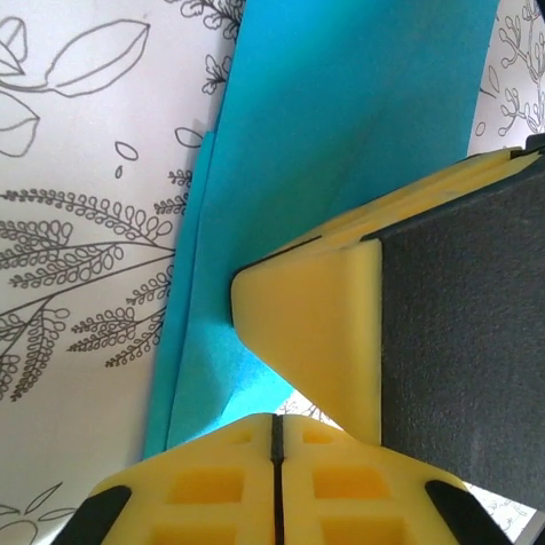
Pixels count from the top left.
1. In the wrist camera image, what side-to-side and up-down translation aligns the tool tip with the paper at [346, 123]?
right 0.7 in and up 2.2 in
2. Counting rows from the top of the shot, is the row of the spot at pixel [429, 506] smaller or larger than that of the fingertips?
larger
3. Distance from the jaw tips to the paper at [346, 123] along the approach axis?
1.8 in
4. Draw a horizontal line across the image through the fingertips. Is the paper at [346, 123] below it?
no
